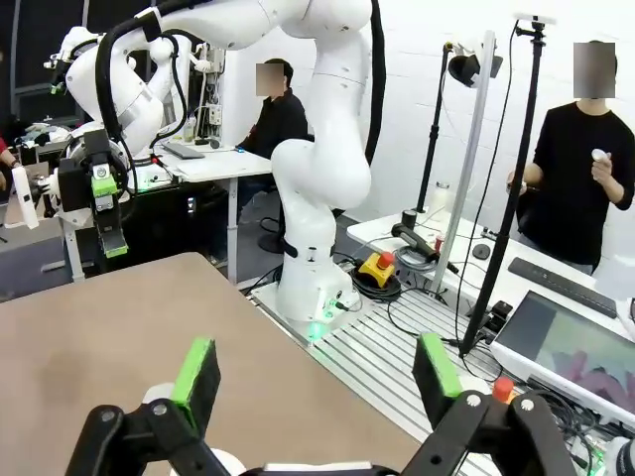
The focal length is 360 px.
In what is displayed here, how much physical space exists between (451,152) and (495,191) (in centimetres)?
43.3

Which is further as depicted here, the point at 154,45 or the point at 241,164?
the point at 241,164

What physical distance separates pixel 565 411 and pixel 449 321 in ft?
1.269

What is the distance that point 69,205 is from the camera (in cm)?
35.3

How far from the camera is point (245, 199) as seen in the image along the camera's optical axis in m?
2.389

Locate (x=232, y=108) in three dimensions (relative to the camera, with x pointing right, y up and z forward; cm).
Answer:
(-108.0, 175.6, 433.9)

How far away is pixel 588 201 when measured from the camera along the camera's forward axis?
1146 millimetres

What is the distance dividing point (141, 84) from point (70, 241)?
122.4cm

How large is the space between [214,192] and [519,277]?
72.67 inches

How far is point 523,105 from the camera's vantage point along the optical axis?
193.9 centimetres

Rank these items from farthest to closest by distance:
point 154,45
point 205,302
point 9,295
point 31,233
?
point 31,233 > point 9,295 > point 154,45 > point 205,302

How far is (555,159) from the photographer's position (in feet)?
4.080

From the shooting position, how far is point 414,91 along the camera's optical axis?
8.195 ft

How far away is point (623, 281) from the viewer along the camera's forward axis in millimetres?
751

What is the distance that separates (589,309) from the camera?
2.852ft

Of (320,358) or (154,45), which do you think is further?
(154,45)

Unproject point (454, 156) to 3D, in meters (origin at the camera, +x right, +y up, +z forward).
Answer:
(1.000, 0.637, 2.411)

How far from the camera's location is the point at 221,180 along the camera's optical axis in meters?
1.929

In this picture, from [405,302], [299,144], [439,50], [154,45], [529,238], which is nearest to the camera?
[299,144]

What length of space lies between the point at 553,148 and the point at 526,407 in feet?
5.093

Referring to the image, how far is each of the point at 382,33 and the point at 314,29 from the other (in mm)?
124

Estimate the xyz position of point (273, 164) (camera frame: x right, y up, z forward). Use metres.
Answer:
(-0.091, 0.170, 0.745)

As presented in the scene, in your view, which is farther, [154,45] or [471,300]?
[154,45]
